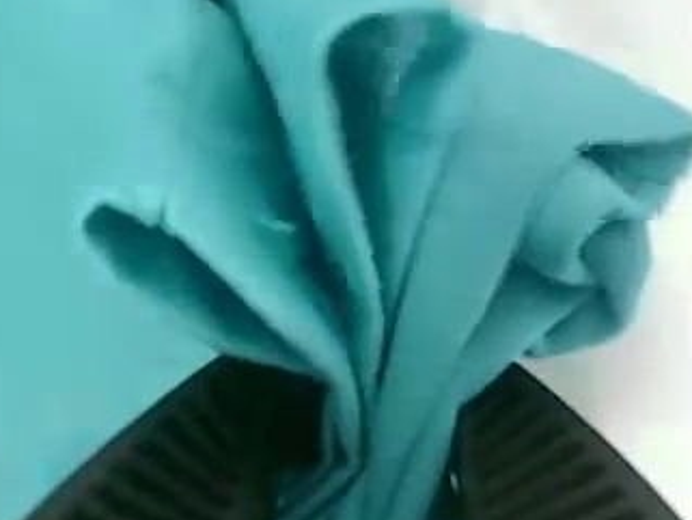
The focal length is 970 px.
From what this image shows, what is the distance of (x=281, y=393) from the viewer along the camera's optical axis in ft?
0.38

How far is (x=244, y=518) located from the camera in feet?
0.33

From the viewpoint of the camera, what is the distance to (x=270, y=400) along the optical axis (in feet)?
0.38

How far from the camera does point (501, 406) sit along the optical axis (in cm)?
11.4

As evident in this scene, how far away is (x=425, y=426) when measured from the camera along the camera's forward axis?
0.12 metres

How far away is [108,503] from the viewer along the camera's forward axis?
0.317ft

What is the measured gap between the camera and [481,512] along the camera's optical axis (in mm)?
99

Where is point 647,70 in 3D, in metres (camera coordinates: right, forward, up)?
(0.057, 0.179, 0.036)

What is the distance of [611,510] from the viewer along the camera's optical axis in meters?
0.10

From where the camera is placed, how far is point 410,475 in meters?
0.12
